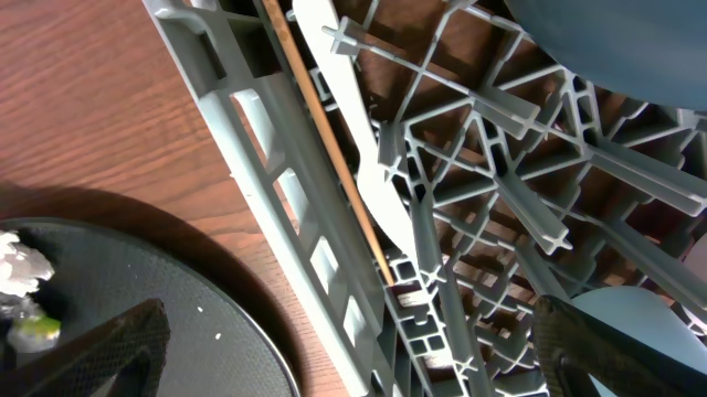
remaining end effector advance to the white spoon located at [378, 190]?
Approximately 4.9 inches
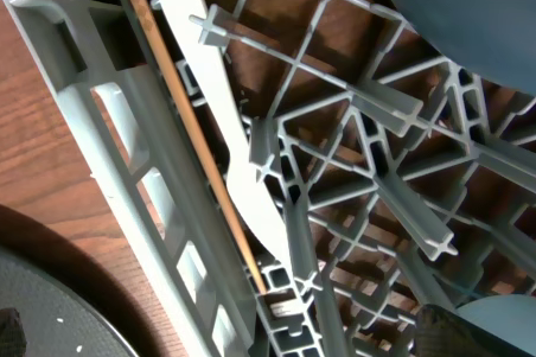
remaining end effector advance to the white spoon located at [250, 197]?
Approximately 4.9 inches
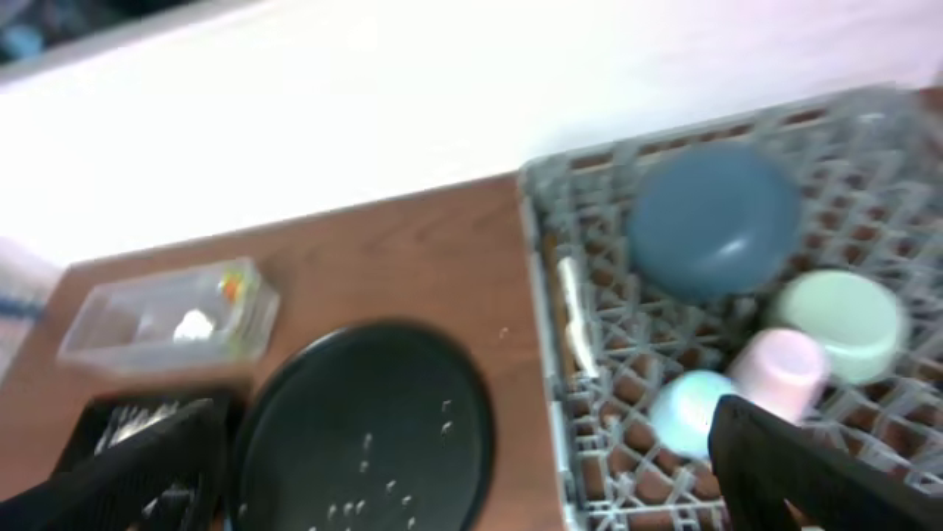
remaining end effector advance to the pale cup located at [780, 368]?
Approximately 10.7 inches
